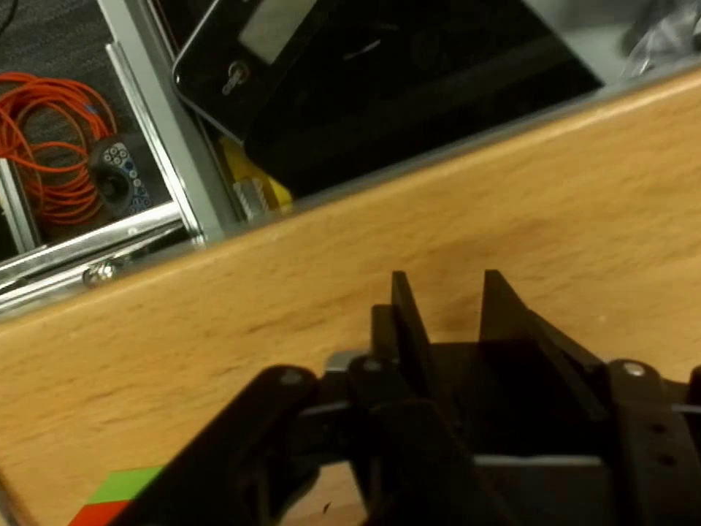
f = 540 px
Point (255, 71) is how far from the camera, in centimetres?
Close to 28.1cm.

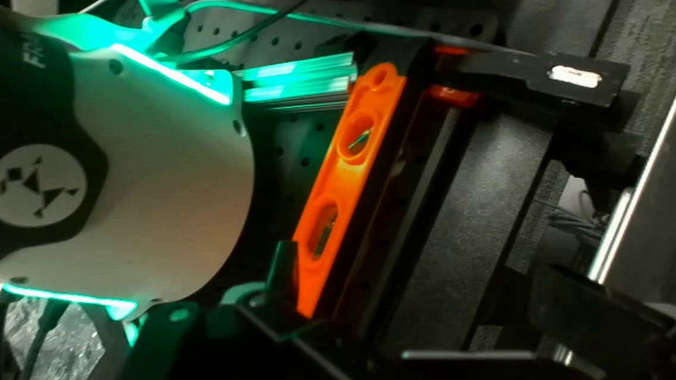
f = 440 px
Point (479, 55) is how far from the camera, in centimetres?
Close to 21.1cm.

